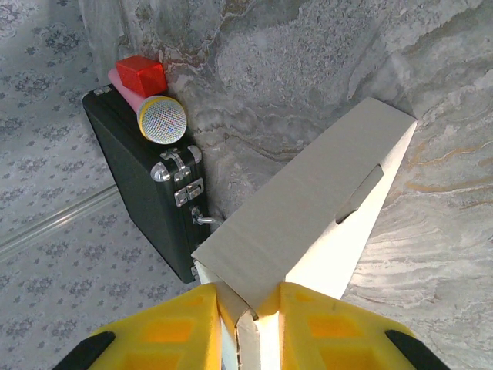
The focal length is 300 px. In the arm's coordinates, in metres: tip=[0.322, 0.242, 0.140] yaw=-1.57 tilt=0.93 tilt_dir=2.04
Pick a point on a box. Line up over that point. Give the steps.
Box: at (302, 230)
Going straight down, the gripper lands at: (319, 240)
Offset right in the image ~ -0.004 m
Offset up in the image ~ 0.007 m
Image right, in the arm's axes = (cos(yaw), sin(yaw)) = (cos(-1.57), sin(-1.57)) = (0.001, -1.000)
Image up, in the arm's axes = (-sin(yaw), cos(yaw)) = (1.000, 0.001)
Move = offset right * image right + offset up * image up = -0.004 * (0.001, -1.000) + 0.007 * (1.000, 0.001) = (0.007, 0.004) m
Target = tip + move = (0.322, 0.242) + (0.007, 0.004) = (0.329, 0.246) m
Length of the move = sqrt(0.007**2 + 0.004**2) = 0.008 m
Lined up already (within 0.02 m)? 0.008 < 0.02, so yes
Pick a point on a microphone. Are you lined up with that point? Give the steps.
Microphone: at (162, 117)
Going straight down, the gripper lands at: (319, 240)
Offset right in the image ~ -0.233 m
Offset up in the image ~ -0.084 m, after correcting for the viewing angle (in raw pixels, the point is above the landing spot)
Image right, in the arm's axes = (cos(yaw), sin(yaw)) = (cos(-1.57), sin(-1.57)) = (0.001, -1.000)
Image up, in the arm's axes = (-sin(yaw), cos(yaw)) = (1.000, 0.001)
Move = offset right * image right + offset up * image up = -0.233 * (0.001, -1.000) + (-0.084) * (1.000, 0.001) = (-0.084, 0.233) m
Target = tip + move = (0.322, 0.242) + (-0.084, 0.233) = (0.238, 0.475) m
Length of the move = sqrt((-0.084)**2 + 0.233**2) = 0.248 m
Lined up (within 0.02 m)? 0.248 >= 0.02, so no
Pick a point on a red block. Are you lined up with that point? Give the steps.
Red block: at (141, 73)
Going straight down, the gripper lands at: (319, 240)
Offset right in the image ~ -0.274 m
Offset up in the image ~ -0.053 m, after correcting for the viewing angle (in raw pixels, the point is above the landing spot)
Image right, in the arm's axes = (cos(yaw), sin(yaw)) = (cos(-1.57), sin(-1.57)) = (0.001, -1.000)
Image up, in the arm's axes = (-sin(yaw), cos(yaw)) = (1.000, 0.001)
Move = offset right * image right + offset up * image up = -0.274 * (0.001, -1.000) + (-0.053) * (1.000, 0.001) = (-0.053, 0.274) m
Target = tip + move = (0.322, 0.242) + (-0.053, 0.274) = (0.269, 0.516) m
Length of the move = sqrt((-0.053)**2 + 0.274**2) = 0.279 m
Lined up (within 0.02 m)? 0.279 >= 0.02, so no
